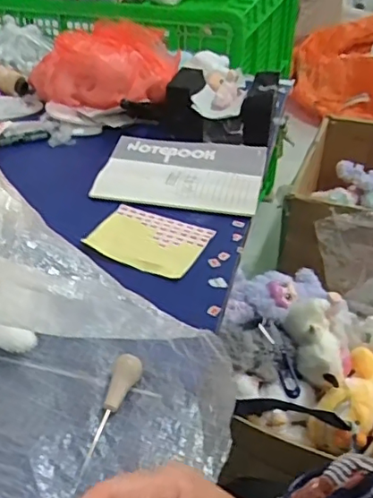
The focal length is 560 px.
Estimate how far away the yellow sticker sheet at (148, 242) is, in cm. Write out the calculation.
Opposite edges: (81, 241), (215, 231)
True size ~ 14.5 cm
Size in pixels = sqrt((215 - 81)**2 + (241 - 231)**2) = 134 px
Depth = focal length * true size / size in pixels = 560 * 14.5 / 134 = 60.6 cm
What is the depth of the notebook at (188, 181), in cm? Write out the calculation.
Opposite edges: (104, 165), (262, 184)
True size ~ 20.4 cm
Size in pixels = sqrt((262 - 104)**2 + (184 - 165)**2) = 159 px
Depth = focal length * true size / size in pixels = 560 * 20.4 / 159 = 71.8 cm
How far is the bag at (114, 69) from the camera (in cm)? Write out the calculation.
Opposite edges: (34, 66), (179, 65)
True size ~ 22.9 cm
Size in pixels = sqrt((179 - 34)**2 + (66 - 65)**2) = 145 px
Depth = focal length * true size / size in pixels = 560 * 22.9 / 145 = 88.4 cm
